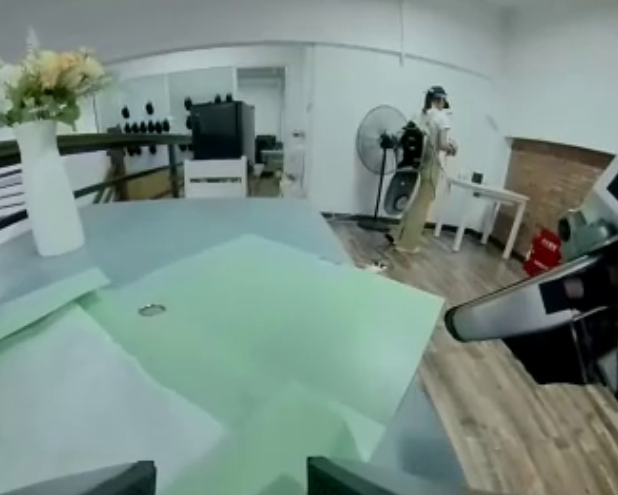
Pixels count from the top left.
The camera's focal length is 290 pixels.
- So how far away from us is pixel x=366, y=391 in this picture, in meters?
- About 0.196 m.
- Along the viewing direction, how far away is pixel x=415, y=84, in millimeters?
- About 3474 mm.
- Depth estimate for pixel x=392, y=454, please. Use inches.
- About 5.8 in.
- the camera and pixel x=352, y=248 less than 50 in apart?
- Nope.
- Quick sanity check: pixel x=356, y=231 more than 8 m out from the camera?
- Nope.
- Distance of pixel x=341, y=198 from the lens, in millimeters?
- About 3838 mm.
